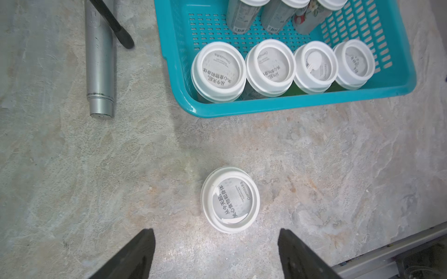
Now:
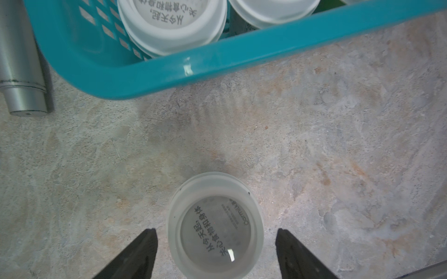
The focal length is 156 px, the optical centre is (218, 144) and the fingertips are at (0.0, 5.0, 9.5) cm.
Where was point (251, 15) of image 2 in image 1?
[257, 87]
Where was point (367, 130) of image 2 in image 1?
[317, 159]
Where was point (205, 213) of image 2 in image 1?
[225, 190]
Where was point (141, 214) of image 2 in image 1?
[166, 201]
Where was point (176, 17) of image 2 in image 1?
[221, 81]
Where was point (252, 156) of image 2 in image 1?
[247, 167]
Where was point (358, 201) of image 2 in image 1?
[313, 206]
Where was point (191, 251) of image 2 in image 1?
[218, 210]
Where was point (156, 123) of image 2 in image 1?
[185, 136]
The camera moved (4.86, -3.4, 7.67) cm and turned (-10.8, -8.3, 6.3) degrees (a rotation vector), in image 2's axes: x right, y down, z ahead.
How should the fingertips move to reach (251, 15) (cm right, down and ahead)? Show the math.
Match in image 1: (257, 87)
Lens distortion: small
With the camera's turn undone = (257, 87) rotated by (10.8, 8.3, -6.3) degrees = (278, 41)
Disparity in x = 278 - 251 = 27 px
Pixels from centre = 278 - 218 = 60 px
Depth = (focal length * move right - pixels from centre * move ahead) / disparity = (156 * 4.86 - 60 * 7.67) / 27 = (758.16 - 460.2) / 27 = 297.96 / 27 = 11.0 cm
Right of the camera ≈ 2.4 cm
Down from the camera ≈ -8.6 cm
Offset = (right, down, depth) - fingertips = (2.4, -8.6, 11.0) - (0.0, 5.0, 9.5) = (2.4, -13.6, 1.5) cm
Between the fingers? no
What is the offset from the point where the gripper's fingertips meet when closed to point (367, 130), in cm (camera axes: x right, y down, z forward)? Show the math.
Match in image 1: (317, 159)
Lens distortion: small, but non-square pixels can throw off triangulation
Depth by eye ≈ 18.4 cm
Right of the camera = (x - centre x) * depth / focal length = (367 - 218) * 18.4 / 156 = 17.6 cm
Down from the camera = (y - centre y) * depth / focal length = (130 - 144) * 18.4 / 156 = -1.7 cm
Offset = (right, down, depth) - fingertips = (17.6, -1.7, 18.4) - (0.0, 5.0, 9.5) = (17.6, -6.7, 8.9) cm
Between the fingers? no
